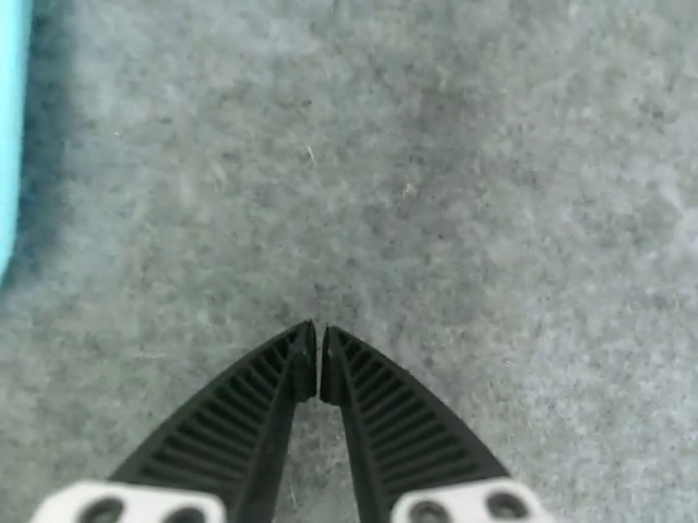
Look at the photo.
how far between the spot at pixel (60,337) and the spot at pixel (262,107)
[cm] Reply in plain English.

The vector from the spot at pixel (60,337) to the spot at pixel (262,107) has a length of 7.5 centimeters.

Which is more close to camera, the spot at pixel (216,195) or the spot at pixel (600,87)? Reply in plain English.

Comparing how far the spot at pixel (216,195) and the spot at pixel (600,87) are from the camera, the nearer is the spot at pixel (216,195).

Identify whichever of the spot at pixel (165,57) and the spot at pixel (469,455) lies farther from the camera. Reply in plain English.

Of the pair the spot at pixel (165,57) and the spot at pixel (469,455), the one farther out is the spot at pixel (165,57).

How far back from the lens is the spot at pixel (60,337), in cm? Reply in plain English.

The spot at pixel (60,337) sits 11.8 centimeters from the camera.

